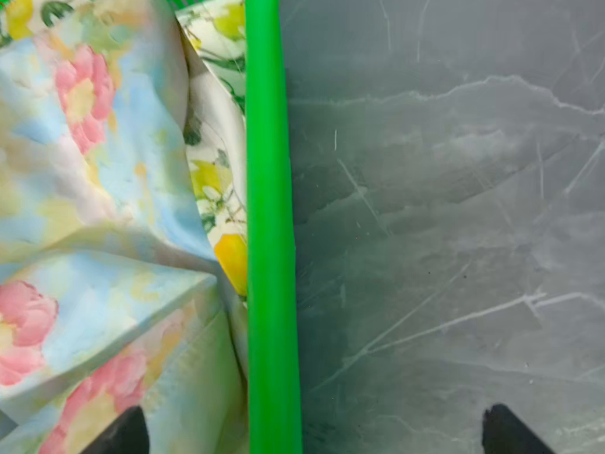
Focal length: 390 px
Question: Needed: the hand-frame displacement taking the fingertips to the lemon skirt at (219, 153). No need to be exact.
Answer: 2 inches left; 1 inch up; 4 inches forward

